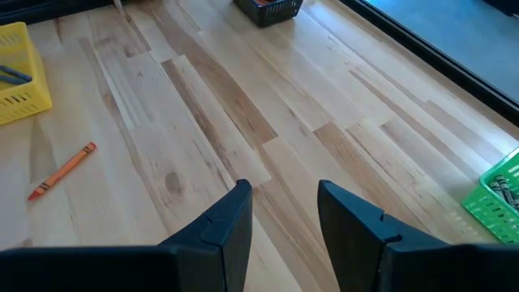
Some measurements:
> Which way should I jog the tool to line it up with the green tray at 485,205, left or right?
right
> Before grasping, in my camera's picture, do I need to go up or down to point straight at the green tray at 485,205?
down
> What's the straight-line gap from fingertip to the orange-red crayon at 44,186 (cm)? Number only.
34.4
> With 10 cm more along my pointing direction, would I still be short of the green tray at 485,205? (yes/no)
yes
